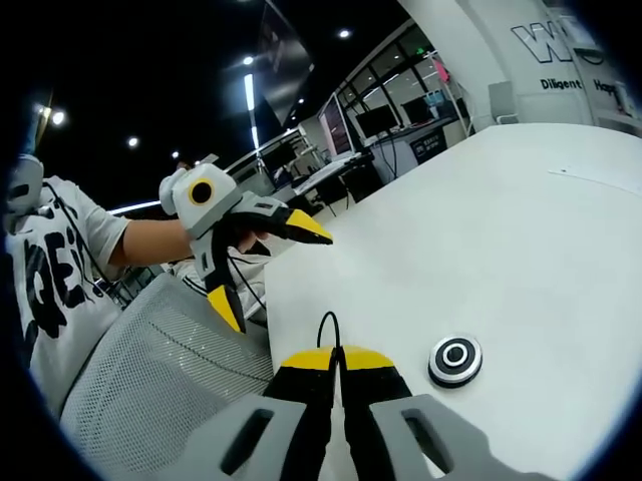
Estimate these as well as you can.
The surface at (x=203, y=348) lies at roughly 21 cm from the camera.
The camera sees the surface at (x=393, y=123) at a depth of 225 cm.
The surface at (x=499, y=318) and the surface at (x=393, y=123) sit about 273 cm from each other.
